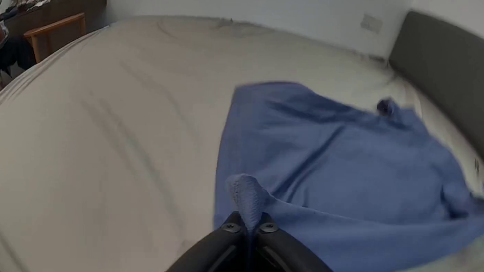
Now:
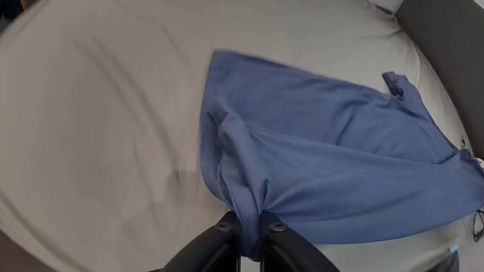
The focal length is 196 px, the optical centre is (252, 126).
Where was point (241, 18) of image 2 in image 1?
[242, 83]
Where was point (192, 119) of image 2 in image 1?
[197, 185]
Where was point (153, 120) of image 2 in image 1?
[156, 185]
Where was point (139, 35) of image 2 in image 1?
[144, 99]
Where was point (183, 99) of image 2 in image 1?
[187, 164]
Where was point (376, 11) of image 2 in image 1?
[370, 61]
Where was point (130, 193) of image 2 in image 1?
[129, 260]
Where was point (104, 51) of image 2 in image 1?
[109, 112]
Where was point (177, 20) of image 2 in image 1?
[181, 86]
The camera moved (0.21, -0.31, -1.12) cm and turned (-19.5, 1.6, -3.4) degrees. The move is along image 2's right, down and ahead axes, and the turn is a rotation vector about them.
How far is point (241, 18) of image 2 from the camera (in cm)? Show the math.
In image 1: (242, 83)
Lens distortion: too large to triangulate
Depth by eye ~ 45.7 cm
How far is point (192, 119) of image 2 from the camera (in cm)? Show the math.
In image 1: (197, 185)
Lens distortion: small
Corrected for the turn = (197, 185) rotated by (19.5, -1.6, 3.4) degrees = (192, 113)
Parallax in y = 113 - 119 = -6 px, too small to triangulate
Depth by eye ~ 27.7 cm
